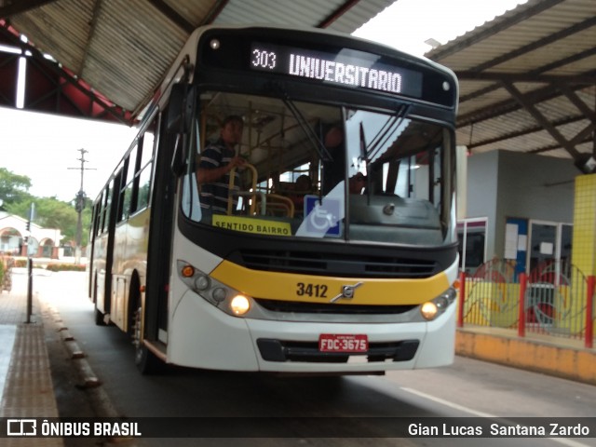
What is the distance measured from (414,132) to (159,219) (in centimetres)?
244

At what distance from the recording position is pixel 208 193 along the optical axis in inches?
197

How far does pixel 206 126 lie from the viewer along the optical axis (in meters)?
5.05

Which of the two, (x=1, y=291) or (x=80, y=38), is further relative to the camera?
(x=1, y=291)

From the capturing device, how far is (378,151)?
208 inches

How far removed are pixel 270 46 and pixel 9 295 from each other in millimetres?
16946

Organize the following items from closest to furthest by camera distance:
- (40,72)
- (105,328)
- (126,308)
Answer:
(126,308), (105,328), (40,72)

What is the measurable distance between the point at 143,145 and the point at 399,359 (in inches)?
152

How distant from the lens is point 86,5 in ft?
41.6

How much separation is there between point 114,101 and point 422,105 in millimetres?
15161

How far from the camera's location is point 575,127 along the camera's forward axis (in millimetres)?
16328

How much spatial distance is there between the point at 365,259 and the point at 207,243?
4.16 feet

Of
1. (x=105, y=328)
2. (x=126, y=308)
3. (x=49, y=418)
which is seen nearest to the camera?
(x=49, y=418)

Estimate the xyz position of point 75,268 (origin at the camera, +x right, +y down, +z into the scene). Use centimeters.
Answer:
(-1711, 348, 4806)

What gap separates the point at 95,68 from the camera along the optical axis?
16781 mm

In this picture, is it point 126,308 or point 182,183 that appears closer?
point 182,183

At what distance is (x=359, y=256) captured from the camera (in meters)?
4.99

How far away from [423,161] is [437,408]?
2417 mm

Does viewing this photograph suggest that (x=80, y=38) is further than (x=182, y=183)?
Yes

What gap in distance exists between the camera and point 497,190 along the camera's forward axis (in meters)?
15.5

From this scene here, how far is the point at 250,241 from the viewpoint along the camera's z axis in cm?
477

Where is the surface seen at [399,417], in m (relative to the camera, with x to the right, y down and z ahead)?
(0.91, 1.74, 5.59)

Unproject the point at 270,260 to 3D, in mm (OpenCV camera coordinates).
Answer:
(-211, 283, 4793)
